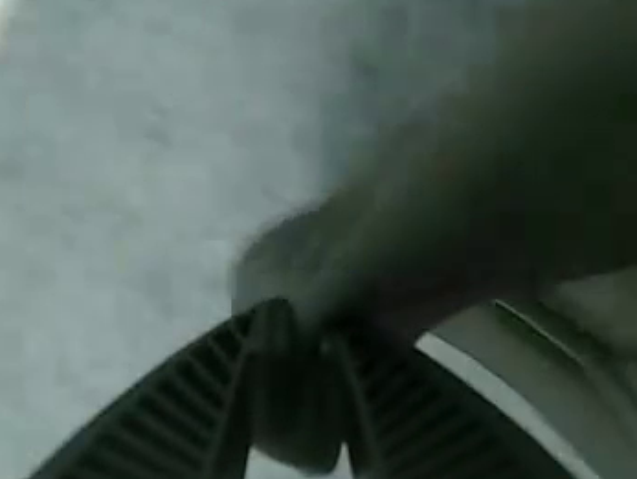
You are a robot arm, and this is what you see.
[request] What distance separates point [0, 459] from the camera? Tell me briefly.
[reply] The z-distance from the camera to point [0, 459] is 14.1in.
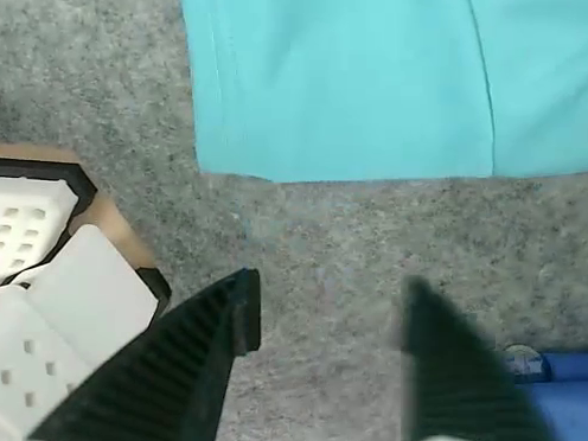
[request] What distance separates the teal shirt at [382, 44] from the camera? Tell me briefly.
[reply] The z-distance from the camera to the teal shirt at [382, 44] is 6.8in.
